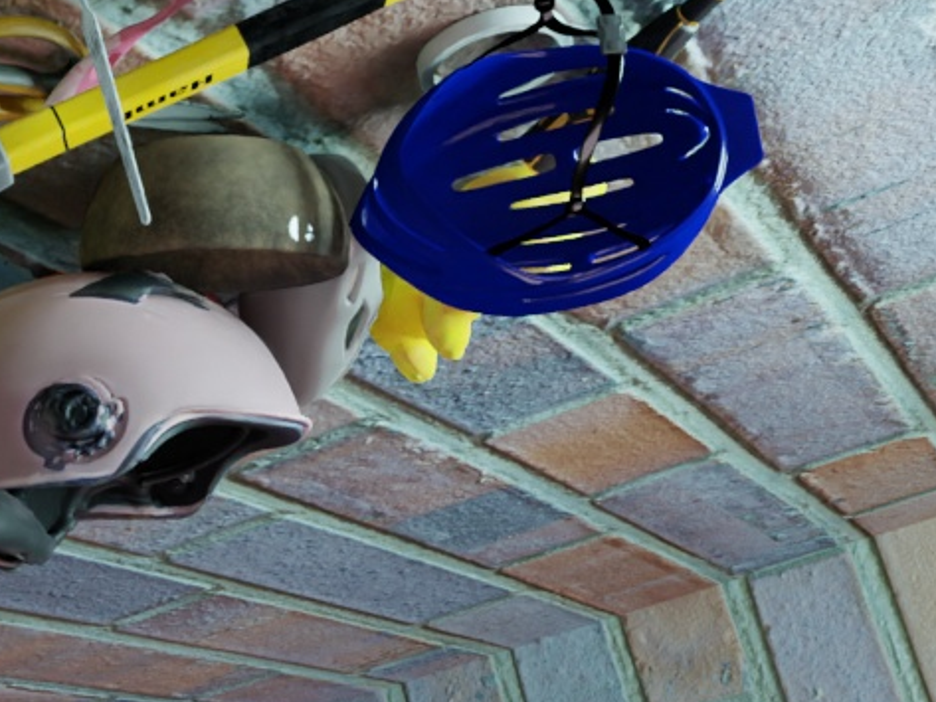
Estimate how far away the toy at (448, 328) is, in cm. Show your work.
Edges: (502, 166), (417, 384)
True span parallel to the image plane ≈ 16.2 cm
Span in the image = √((502 − 417)² + (384 − 166)²) = 234 px
Focal length ≈ 1820 px
Depth = focal length × true span ÷ span in the image = 1820 × 16.2 ÷ 234 = 126.0 cm
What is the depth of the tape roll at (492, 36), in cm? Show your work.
Edges: (419, 87), (571, 37)
True span parallel to the image plane ≈ 9.5 cm
Span in the image = √((571 − 419)² + (87 − 37)²) = 160 px
Depth = focal length × true span ÷ span in the image = 1820 × 9.5 ÷ 160 = 108.1 cm
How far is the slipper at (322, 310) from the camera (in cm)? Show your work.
Edges: (327, 154), (303, 404)
True span parallel to the image plane ≈ 17.1 cm
Span in the image = √((327 − 303)² + (404 − 154)²) = 251 px
Depth = focal length × true span ÷ span in the image = 1820 × 17.1 ÷ 251 = 124.0 cm
